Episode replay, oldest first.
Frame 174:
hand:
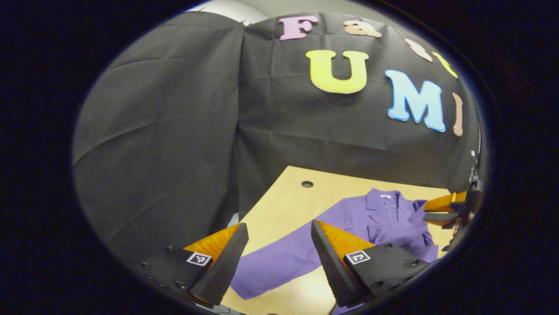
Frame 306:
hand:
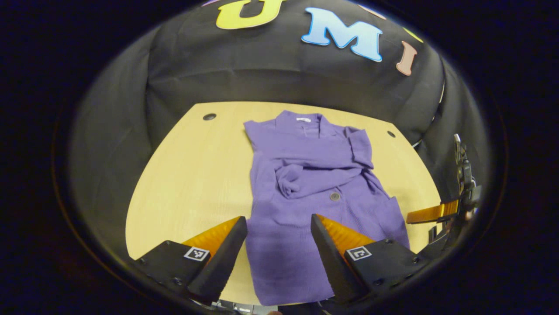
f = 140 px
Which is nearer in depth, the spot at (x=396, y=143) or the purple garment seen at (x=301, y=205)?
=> purple garment seen at (x=301, y=205)
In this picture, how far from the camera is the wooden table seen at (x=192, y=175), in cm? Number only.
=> 30.5
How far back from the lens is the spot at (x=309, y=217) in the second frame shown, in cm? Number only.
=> 25.5
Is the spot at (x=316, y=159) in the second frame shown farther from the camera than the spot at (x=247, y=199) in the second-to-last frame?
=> No.
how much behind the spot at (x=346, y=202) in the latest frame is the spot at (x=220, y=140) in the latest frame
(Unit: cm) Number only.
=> 13.2
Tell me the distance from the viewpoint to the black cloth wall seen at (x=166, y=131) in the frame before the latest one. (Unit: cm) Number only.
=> 48.7
